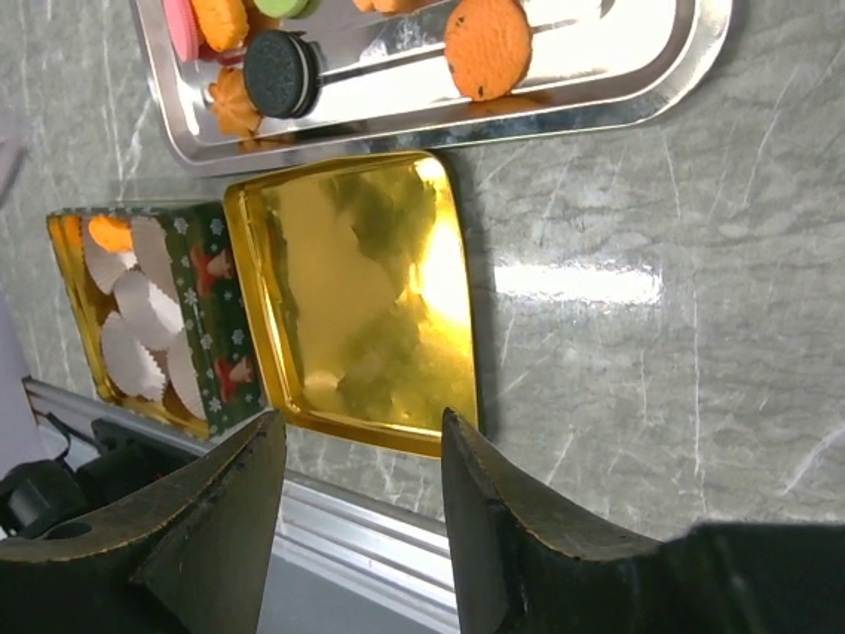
With the gripper as reference, the black cookie at (278, 58) sits to the left.
Along the tool axis, the black cookie at (278, 58) sits beyond the tool tip by 25 centimetres.
